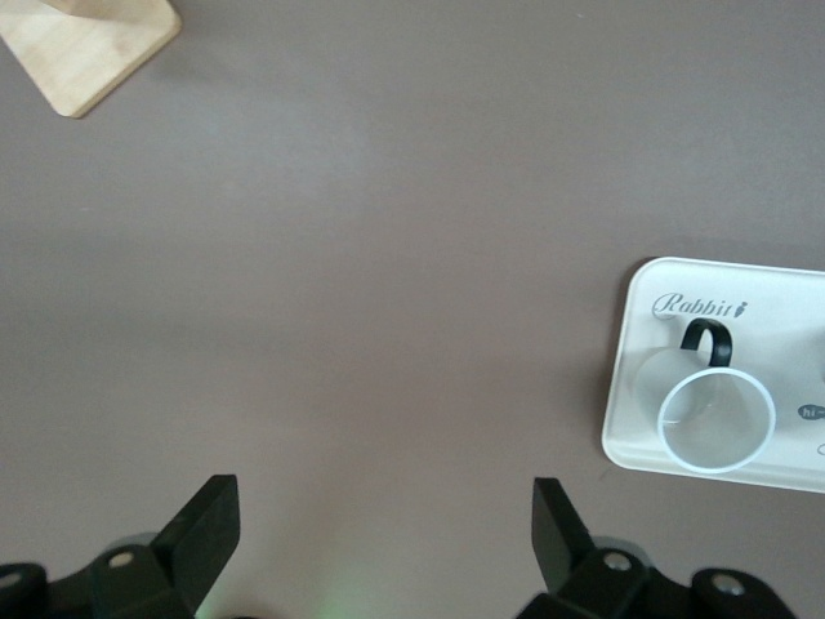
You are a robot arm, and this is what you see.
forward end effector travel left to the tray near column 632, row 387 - 341 millimetres
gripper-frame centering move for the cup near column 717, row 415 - right 304 millimetres / down 65 millimetres
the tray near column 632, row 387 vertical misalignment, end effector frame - down 42 millimetres
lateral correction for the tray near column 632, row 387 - right
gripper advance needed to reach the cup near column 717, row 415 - 317 millimetres
